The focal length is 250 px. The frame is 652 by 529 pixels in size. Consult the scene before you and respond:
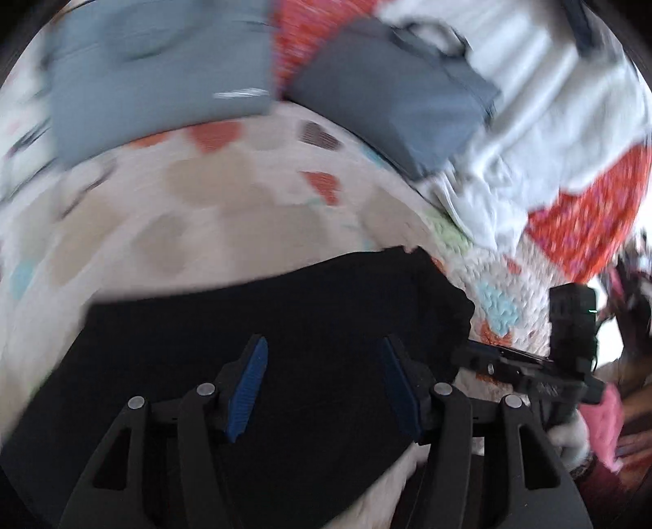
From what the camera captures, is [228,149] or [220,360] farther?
[228,149]

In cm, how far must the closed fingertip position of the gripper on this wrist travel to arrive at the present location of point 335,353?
6.9

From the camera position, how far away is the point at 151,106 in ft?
0.75

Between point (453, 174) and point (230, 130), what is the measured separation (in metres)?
0.37

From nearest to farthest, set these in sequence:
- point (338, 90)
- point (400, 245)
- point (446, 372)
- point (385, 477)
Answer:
point (385, 477), point (446, 372), point (400, 245), point (338, 90)

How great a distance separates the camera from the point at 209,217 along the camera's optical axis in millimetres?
225

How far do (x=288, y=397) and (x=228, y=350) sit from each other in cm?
5.6

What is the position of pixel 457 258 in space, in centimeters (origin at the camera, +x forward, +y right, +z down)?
(31.8, 18.8, -2.2)

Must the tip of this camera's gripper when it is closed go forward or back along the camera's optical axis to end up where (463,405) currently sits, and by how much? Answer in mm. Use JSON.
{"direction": "back", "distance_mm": 69}

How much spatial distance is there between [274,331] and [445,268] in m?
0.23

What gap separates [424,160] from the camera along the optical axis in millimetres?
353

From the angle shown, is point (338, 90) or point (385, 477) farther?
point (338, 90)

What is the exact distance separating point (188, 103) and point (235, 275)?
0.28 metres

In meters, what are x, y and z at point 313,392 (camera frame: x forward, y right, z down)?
(0.172, -0.008, 0.088)

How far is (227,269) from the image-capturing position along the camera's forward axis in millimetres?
206

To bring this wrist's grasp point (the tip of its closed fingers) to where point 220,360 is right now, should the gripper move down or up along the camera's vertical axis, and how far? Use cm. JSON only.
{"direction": "down", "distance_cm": 2.8}

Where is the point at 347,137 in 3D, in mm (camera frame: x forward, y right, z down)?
(384, 39, -233)

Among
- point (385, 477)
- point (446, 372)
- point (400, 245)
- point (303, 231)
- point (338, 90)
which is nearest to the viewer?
point (385, 477)

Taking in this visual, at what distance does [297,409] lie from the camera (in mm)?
162

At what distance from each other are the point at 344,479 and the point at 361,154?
1.380 ft

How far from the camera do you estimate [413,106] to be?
1.054 feet

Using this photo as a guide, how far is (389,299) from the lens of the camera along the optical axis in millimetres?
235

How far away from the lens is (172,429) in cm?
6.0

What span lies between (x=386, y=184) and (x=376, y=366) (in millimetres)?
271

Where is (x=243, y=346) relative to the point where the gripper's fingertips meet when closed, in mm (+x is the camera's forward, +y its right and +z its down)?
(43, -60, 19)

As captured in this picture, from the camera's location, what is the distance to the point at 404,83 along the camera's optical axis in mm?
313

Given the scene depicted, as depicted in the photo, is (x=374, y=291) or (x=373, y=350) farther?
(x=374, y=291)
